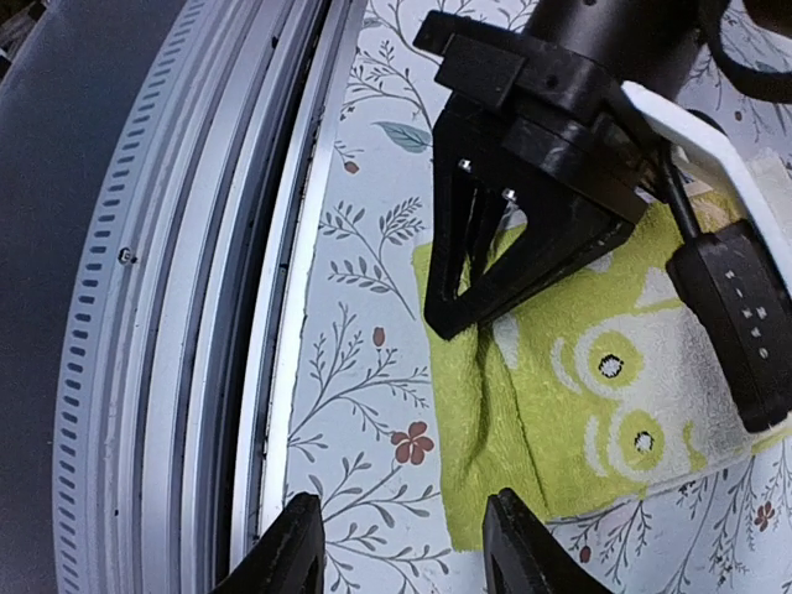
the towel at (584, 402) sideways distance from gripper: Right by 72 mm.
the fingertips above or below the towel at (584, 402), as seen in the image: Below.
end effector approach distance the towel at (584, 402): 56 mm.
